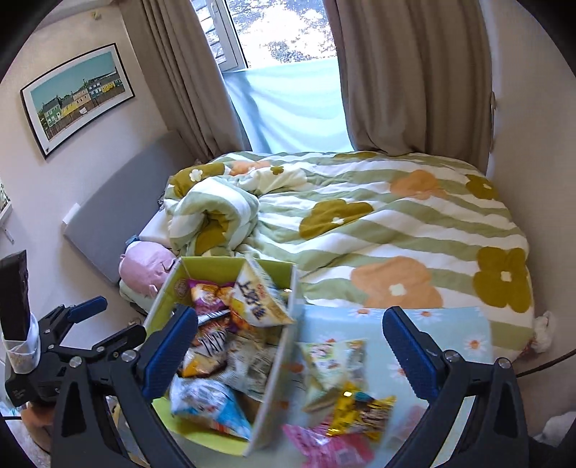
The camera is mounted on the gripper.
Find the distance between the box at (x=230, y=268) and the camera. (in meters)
It's about 0.406m away.
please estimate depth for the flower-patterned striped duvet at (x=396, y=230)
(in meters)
Roughly 0.699m.
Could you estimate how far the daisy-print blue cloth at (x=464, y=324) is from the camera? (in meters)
I'd say 0.304m.
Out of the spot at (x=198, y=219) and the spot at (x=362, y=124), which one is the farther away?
The spot at (x=362, y=124), by depth.
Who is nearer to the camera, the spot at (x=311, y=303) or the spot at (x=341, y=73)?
The closer one is the spot at (x=311, y=303).
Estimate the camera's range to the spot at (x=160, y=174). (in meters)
Somewhere near 1.222m.
